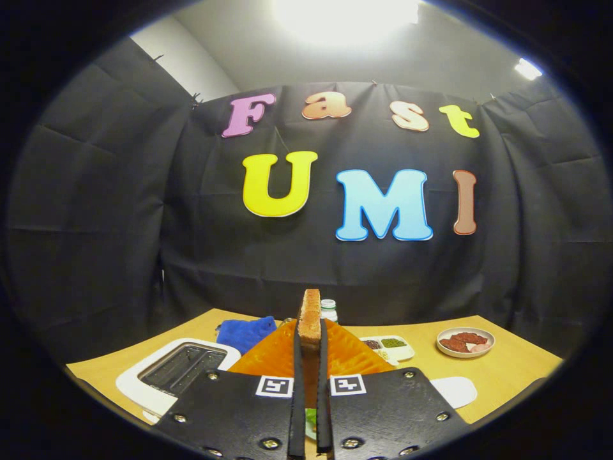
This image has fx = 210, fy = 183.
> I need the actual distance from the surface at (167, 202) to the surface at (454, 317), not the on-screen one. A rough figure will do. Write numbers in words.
Fifty-nine inches
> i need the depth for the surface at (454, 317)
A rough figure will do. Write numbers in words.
Twenty-five inches
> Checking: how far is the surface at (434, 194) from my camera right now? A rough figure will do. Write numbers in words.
Twenty-seven inches
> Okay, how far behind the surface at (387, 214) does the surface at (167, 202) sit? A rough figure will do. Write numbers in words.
Nine inches
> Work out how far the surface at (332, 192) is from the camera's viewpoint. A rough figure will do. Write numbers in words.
Thirty inches
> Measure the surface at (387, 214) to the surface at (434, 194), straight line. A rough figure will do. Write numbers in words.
Nine inches
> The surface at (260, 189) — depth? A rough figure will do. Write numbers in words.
Thirty-three inches
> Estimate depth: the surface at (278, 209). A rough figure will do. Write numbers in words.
Thirty-two inches
